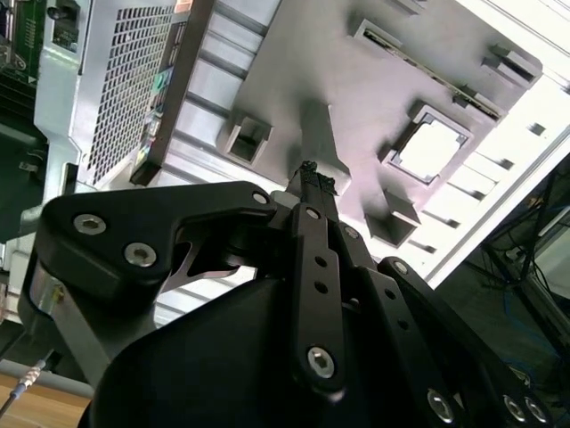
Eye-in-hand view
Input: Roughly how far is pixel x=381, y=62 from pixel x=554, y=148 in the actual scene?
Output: 194 mm
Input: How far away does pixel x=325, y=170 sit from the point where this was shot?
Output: 199 mm
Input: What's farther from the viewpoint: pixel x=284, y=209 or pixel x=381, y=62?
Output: pixel x=381, y=62
